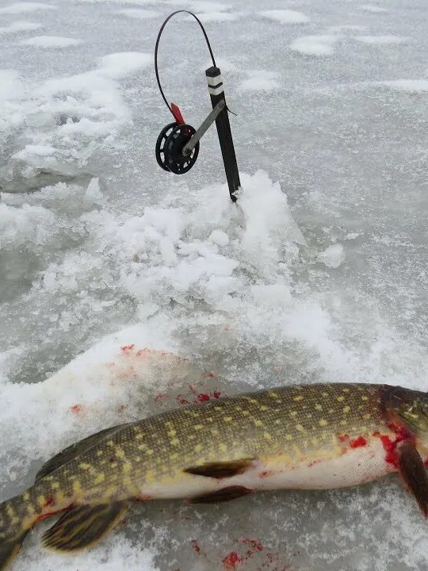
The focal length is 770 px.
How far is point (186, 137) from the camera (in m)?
1.080
